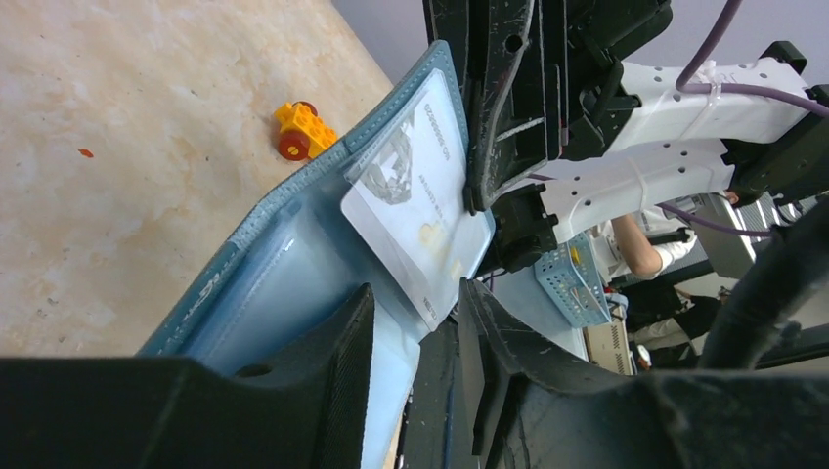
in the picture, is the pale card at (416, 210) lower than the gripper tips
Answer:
No.
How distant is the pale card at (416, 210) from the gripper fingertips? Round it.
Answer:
Looks like 3 centimeters.
